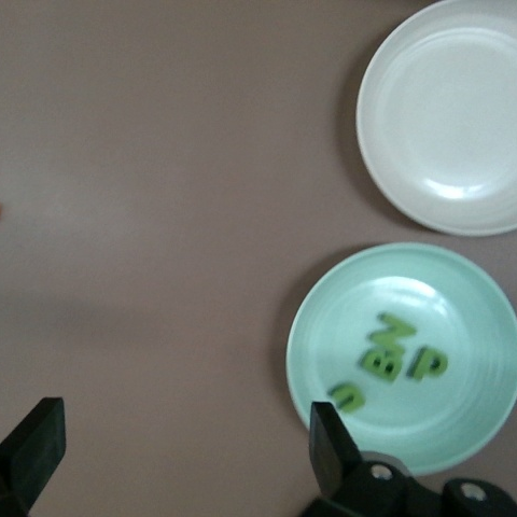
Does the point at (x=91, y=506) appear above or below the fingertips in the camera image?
below
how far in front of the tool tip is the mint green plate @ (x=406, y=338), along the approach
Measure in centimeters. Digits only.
20.8
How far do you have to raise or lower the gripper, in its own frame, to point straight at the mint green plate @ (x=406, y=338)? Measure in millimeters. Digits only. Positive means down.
24
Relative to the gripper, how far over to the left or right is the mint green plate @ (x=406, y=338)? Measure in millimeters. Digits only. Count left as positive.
-182
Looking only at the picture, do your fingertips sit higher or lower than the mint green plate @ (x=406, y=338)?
lower
